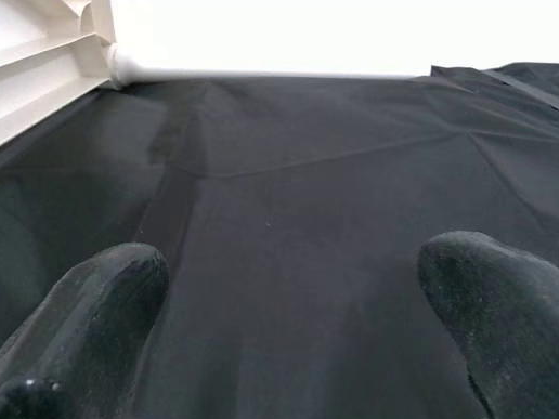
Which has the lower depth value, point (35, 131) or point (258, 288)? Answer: Point (258, 288)
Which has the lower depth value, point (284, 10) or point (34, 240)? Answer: Point (34, 240)
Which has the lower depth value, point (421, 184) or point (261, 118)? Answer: Point (421, 184)
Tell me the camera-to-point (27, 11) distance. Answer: 351 mm
